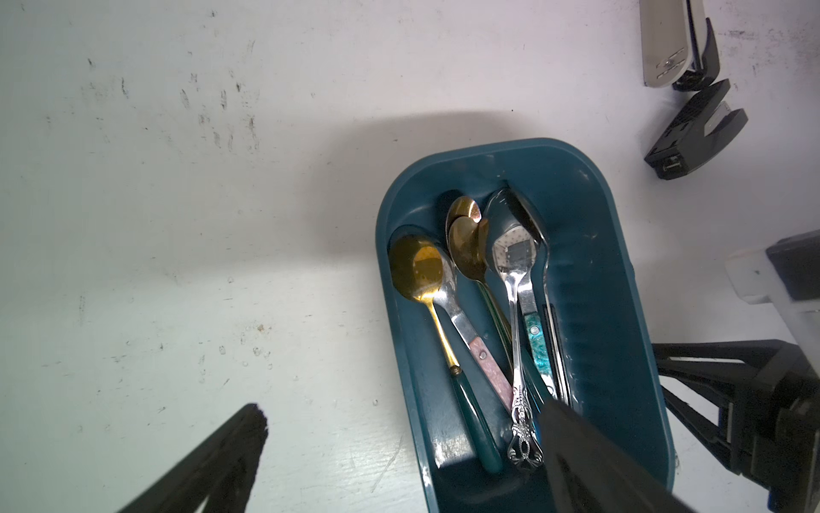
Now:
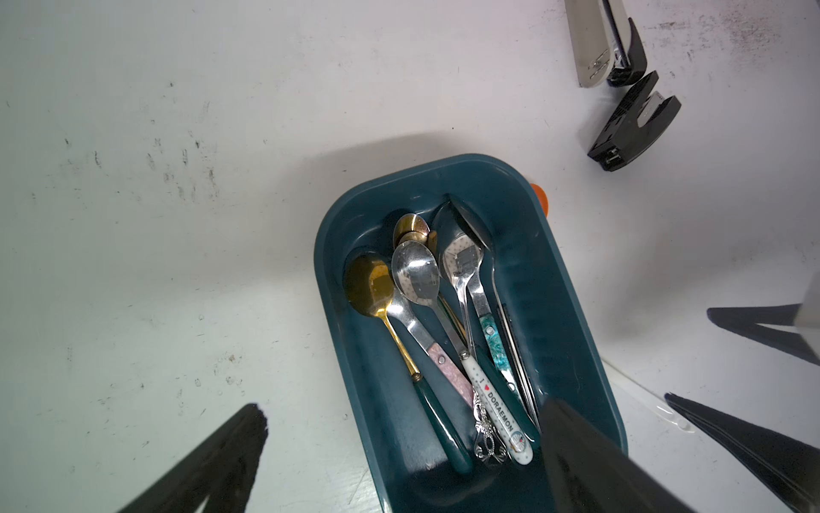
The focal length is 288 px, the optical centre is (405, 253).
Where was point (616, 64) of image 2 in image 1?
[689, 66]
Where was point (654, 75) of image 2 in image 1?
[725, 83]
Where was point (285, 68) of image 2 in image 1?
[341, 15]
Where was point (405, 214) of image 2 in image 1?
[460, 196]
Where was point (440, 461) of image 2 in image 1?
[468, 458]
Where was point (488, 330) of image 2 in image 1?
[533, 329]
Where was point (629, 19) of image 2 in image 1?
[707, 20]
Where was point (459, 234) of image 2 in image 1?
[513, 225]
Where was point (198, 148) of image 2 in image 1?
[238, 91]
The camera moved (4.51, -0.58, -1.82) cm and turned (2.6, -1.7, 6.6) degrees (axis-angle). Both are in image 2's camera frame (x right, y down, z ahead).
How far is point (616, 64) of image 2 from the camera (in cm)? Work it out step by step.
In image 1: (689, 66)
Lens distortion: small, but non-square pixels can throw off triangulation
Depth by eye ≈ 29.8 cm
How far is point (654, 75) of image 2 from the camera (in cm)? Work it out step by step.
In image 1: (725, 83)
Lens distortion: small, but non-square pixels can throw off triangulation
Depth by eye ≈ 29.6 cm
